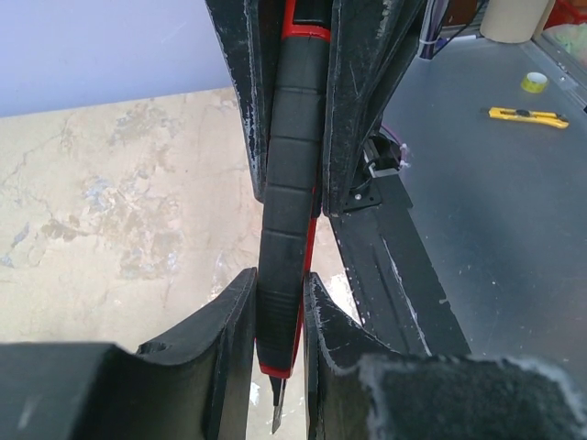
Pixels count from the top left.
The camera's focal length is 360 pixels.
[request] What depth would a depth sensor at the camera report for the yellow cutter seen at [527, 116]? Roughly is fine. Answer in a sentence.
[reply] That's 623 mm.
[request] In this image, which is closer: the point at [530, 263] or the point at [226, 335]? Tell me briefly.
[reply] The point at [226, 335], I think.
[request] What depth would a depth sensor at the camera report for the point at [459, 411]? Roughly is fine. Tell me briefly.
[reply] 31 mm, roughly.
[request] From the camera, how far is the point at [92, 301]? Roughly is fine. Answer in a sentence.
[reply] It's roughly 452 mm from the lens.
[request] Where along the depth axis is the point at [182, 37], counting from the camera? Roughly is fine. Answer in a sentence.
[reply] I'd estimate 648 mm.
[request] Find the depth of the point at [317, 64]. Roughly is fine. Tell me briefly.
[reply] Roughly 112 mm from the viewpoint.
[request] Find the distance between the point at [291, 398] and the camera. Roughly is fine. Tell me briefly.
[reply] Maybe 388 mm.
